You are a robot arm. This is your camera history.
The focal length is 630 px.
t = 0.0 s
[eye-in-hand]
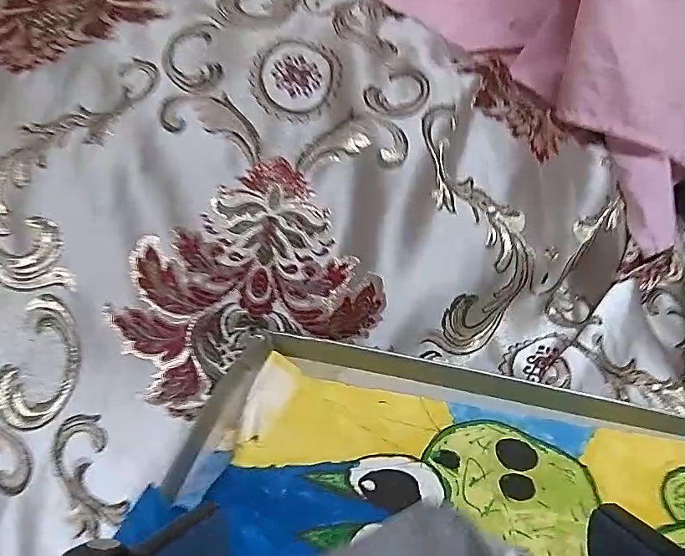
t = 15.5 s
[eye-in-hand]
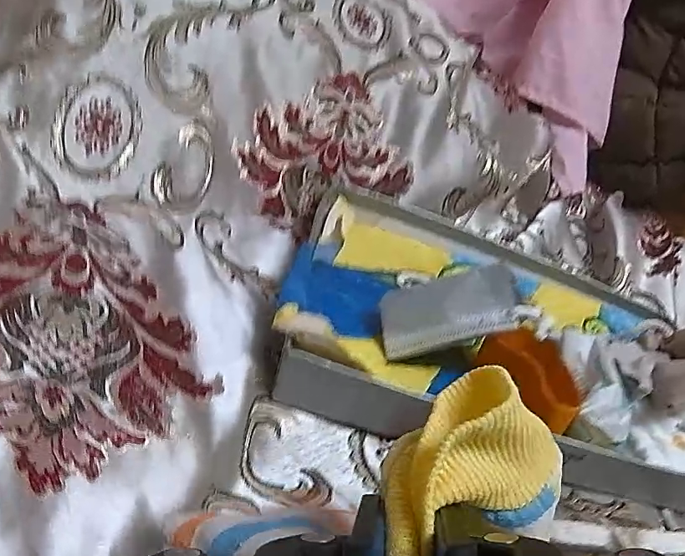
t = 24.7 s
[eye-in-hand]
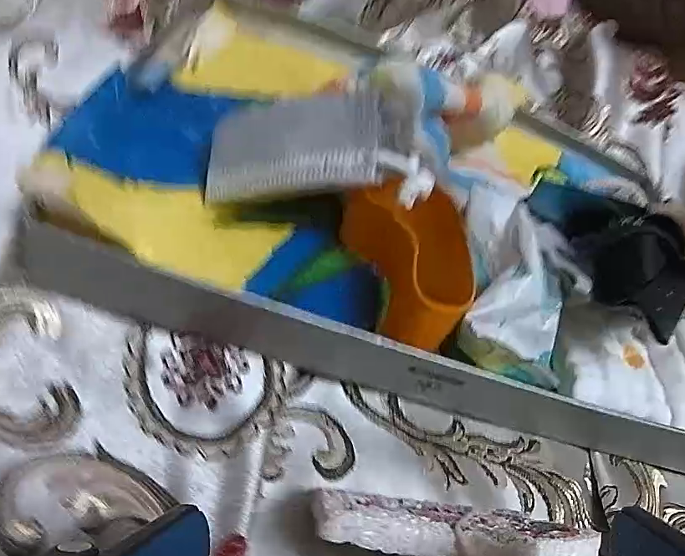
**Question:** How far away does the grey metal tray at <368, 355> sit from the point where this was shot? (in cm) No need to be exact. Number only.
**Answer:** 24

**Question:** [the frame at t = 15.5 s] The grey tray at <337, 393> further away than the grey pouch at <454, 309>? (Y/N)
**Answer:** N

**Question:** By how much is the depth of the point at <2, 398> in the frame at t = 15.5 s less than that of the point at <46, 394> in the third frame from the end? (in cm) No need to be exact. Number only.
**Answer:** 8

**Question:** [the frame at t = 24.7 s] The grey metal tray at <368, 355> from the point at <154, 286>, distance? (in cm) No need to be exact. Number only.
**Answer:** 8

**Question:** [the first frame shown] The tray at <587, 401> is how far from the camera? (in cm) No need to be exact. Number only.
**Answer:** 35

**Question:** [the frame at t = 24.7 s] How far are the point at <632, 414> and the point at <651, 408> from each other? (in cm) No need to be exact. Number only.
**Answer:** 3

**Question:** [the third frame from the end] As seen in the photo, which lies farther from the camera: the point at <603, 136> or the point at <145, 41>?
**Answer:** point at <603, 136>

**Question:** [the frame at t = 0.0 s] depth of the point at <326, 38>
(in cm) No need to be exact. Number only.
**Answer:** 46

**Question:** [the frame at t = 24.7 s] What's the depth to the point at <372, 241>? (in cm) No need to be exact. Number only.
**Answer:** 28

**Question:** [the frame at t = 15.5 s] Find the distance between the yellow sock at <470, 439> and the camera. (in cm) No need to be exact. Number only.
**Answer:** 14

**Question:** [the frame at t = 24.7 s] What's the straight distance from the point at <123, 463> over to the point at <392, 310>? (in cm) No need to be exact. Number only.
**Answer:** 12

